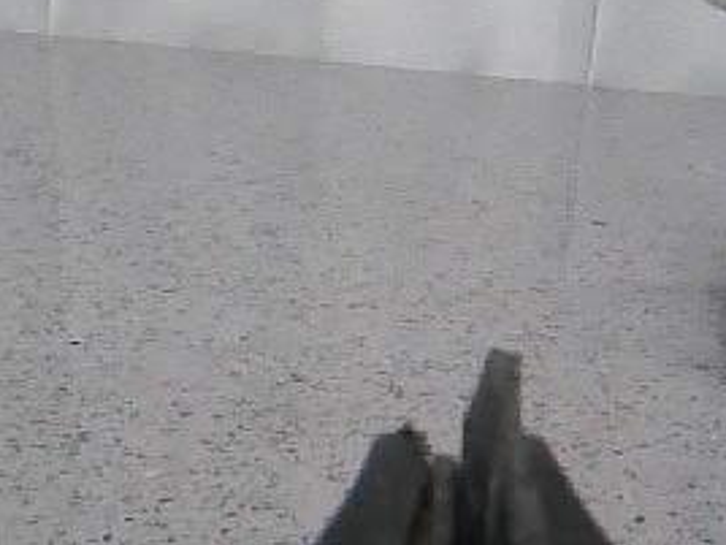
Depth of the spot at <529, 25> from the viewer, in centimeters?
77.0cm
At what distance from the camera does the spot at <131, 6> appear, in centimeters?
78.3cm
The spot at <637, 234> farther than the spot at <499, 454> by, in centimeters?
40.1cm
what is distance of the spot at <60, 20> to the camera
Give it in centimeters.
78.9cm
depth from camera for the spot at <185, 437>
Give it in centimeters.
34.6cm
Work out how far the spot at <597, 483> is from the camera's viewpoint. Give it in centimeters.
33.2cm
